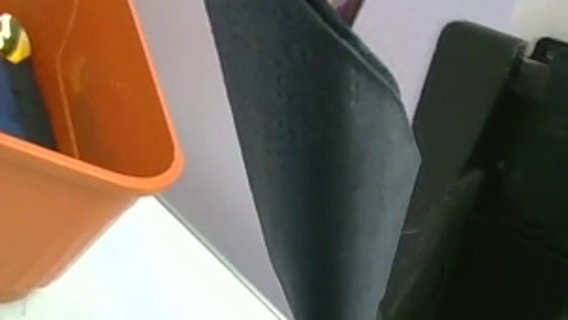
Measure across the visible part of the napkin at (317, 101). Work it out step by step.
Physical size ≈ 2.1 cm
Edge pixels: (234, 123), (394, 82)
Size in pixels = √((394 - 234)² + (123 - 82)²) = 165 px
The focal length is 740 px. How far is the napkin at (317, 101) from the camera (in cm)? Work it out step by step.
Distance from the camera = focal length × physical size / size in pixels = 740 × 2.1 / 165 = 9.4 cm
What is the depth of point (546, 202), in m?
0.200
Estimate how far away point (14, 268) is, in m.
0.529
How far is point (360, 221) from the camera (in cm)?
9.6
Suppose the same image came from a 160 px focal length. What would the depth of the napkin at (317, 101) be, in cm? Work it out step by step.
Distance from the camera = focal length × physical size / size in pixels = 160 × 2.1 / 165 = 2.0 cm
